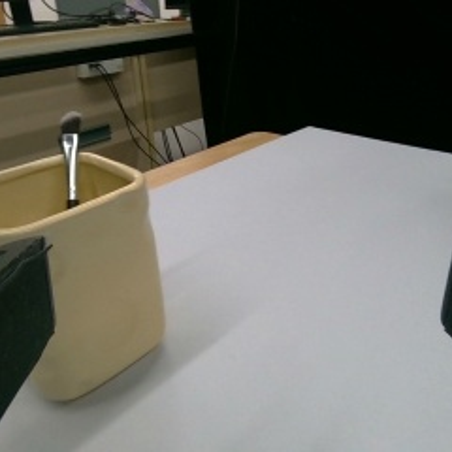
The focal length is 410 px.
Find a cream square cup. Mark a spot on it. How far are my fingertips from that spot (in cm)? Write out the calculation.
Where the fingertips would meet: at (241, 249), depth: about 11.2 cm
Cream square cup: at (8, 204), depth: about 22.9 cm
Forward = object depth - fingertip depth = 22.9 - 11.2 = 11.7 cm
Right of the fingertips: about -12.0 cm
Down from the fingertips: about -1.8 cm
Distance = sqrt(forward^2 + right^2 + down^2) = sqrt(11.7^2 + (-12.0)^2 + (-1.8)^2) = 16.9 cm
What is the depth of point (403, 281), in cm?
29.2
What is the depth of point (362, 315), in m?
0.26
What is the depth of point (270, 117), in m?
1.63
